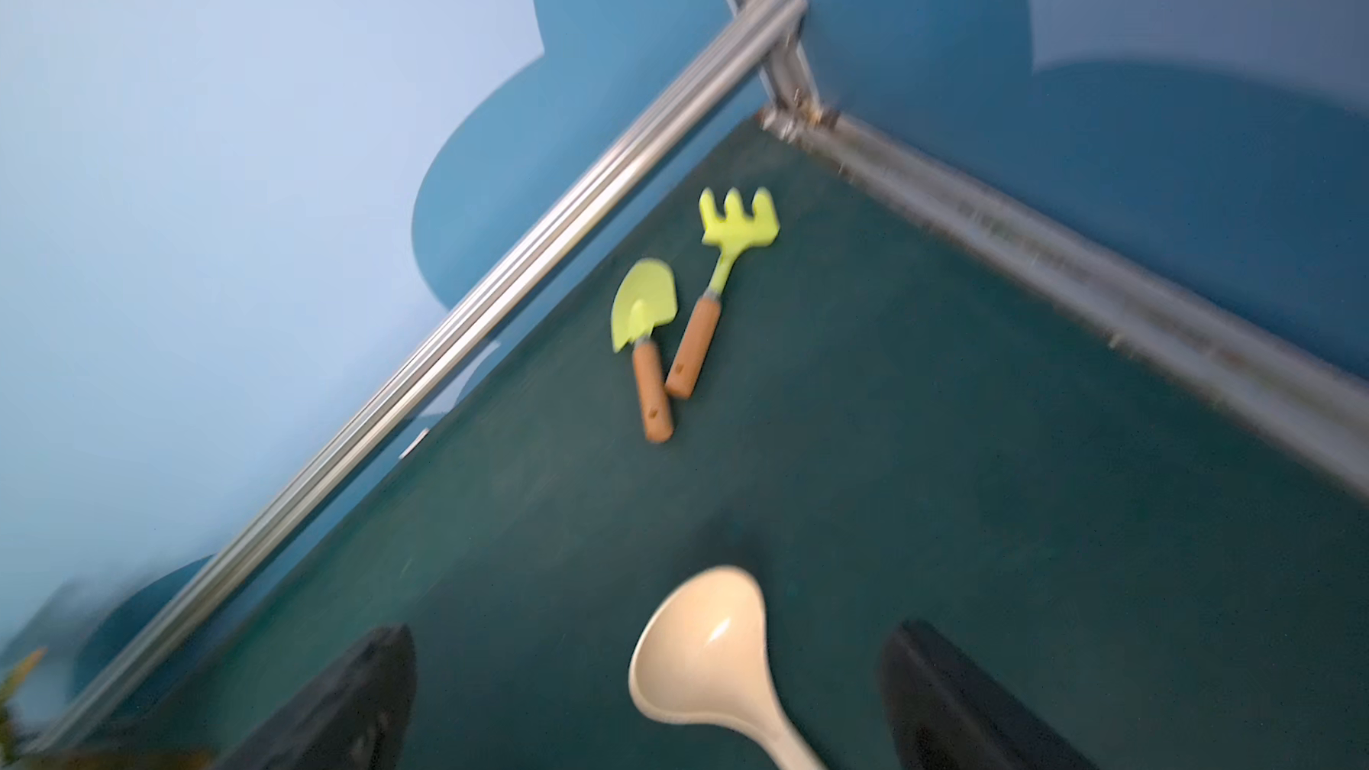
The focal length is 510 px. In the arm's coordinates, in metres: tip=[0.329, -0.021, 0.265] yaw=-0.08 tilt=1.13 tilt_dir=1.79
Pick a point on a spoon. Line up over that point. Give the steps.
Spoon: at (699, 659)
Where the gripper would land: (902, 717)
Gap right in the picture ~ -0.105 m
Gap up in the picture ~ 0.030 m
Picture right, in the arm's axes = (cos(yaw), sin(yaw)) = (cos(-0.08), sin(-0.08)) = (0.997, -0.080)
Picture up, in the arm's axes = (-sin(yaw), cos(yaw)) = (0.080, 0.997)
Move = gap right * picture right + gap up * picture up = -0.105 * (0.997, -0.080) + 0.030 * (0.080, 0.997) = (-0.102, 0.038) m
New position = tip + move = (0.329, -0.021) + (-0.102, 0.038) = (0.227, 0.017) m
Length of the move = sqrt((-0.102)**2 + 0.038**2) = 0.109 m
Lined up already (within 0.02 m)? 0.109 >= 0.02, so no
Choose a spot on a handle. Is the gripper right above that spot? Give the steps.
Handle: at (709, 306)
Where the gripper would land: (902, 717)
Gap right in the picture ~ -0.077 m
Gap up in the picture ~ 0.283 m
Picture right, in the arm's axes = (cos(yaw), sin(yaw)) = (cos(-0.08), sin(-0.08)) = (0.997, -0.080)
Picture up, in the arm's axes = (-sin(yaw), cos(yaw)) = (0.080, 0.997)
Move = gap right * picture right + gap up * picture up = -0.077 * (0.997, -0.080) + 0.283 * (0.080, 0.997) = (-0.054, 0.288) m
New position = tip + move = (0.329, -0.021) + (-0.054, 0.288) = (0.275, 0.267) m
Length of the move = sqrt((-0.054)**2 + 0.288**2) = 0.293 m
Lined up (within 0.02 m)? 0.293 >= 0.02, so no
